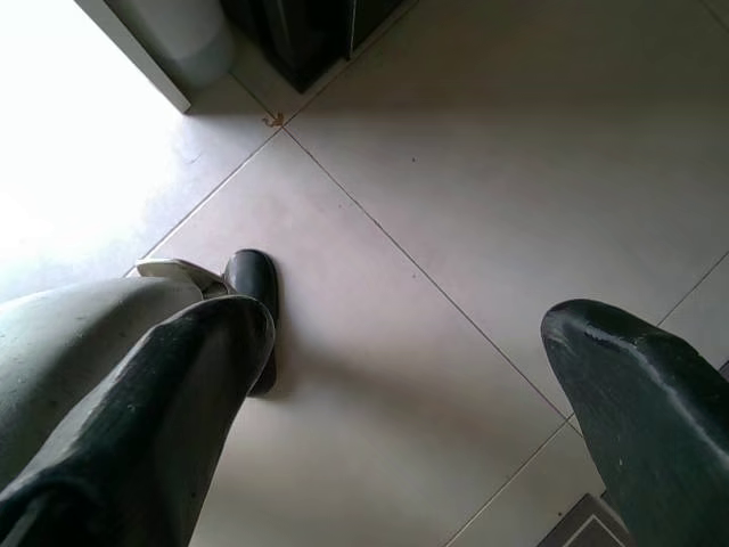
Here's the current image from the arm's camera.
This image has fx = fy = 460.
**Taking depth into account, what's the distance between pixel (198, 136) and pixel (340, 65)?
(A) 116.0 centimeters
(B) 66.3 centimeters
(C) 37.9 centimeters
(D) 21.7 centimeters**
(D)

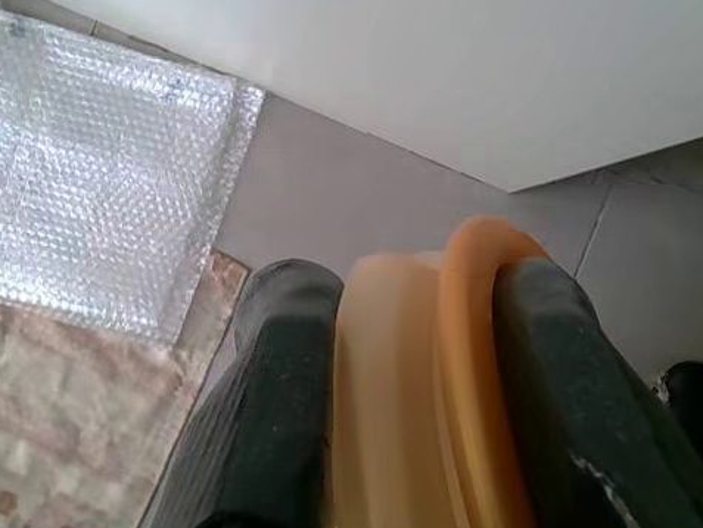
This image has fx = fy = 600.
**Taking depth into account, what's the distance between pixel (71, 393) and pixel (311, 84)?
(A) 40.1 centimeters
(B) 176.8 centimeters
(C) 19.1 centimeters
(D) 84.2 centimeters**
(A)

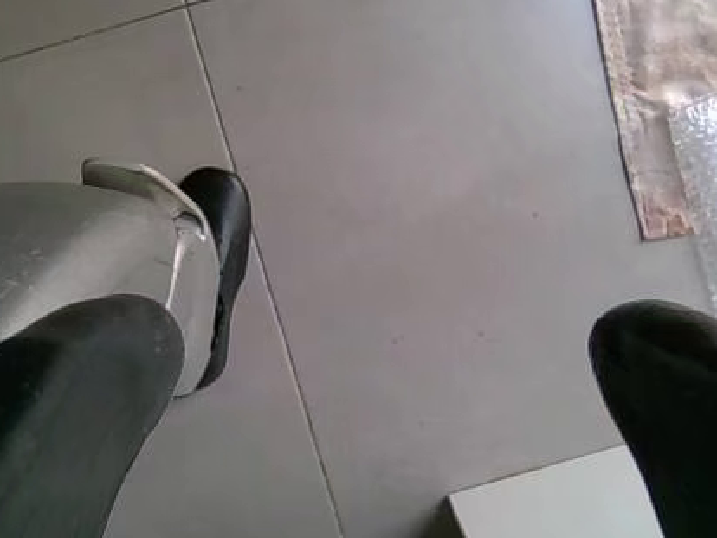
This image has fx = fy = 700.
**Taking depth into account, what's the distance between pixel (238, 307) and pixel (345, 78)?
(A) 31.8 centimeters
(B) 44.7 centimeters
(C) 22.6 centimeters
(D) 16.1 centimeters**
(C)

